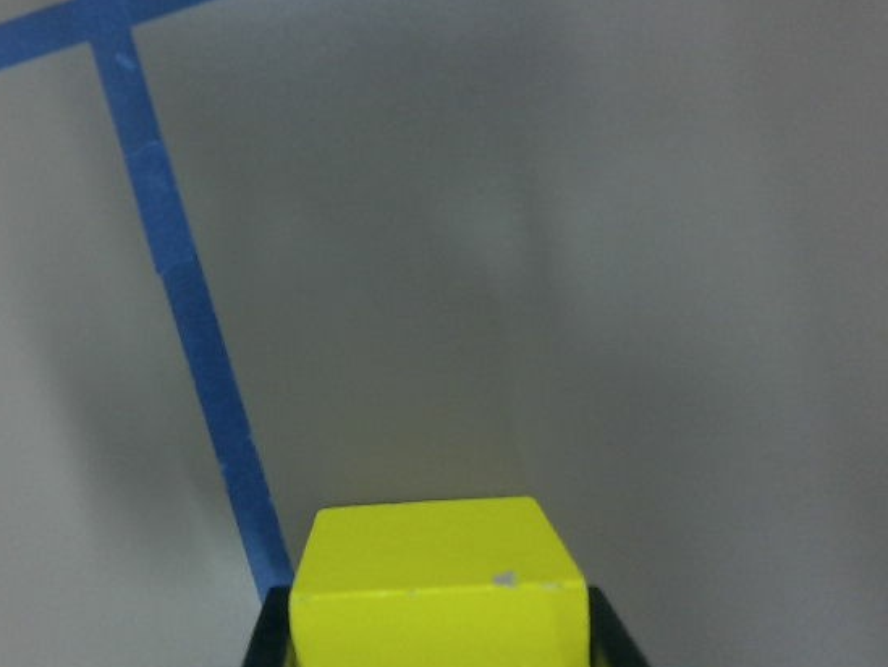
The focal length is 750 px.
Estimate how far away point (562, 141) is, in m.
0.17
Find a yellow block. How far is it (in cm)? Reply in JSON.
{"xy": [440, 614], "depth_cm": 12.7}
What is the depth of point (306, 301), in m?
0.17
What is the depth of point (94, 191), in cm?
17.5
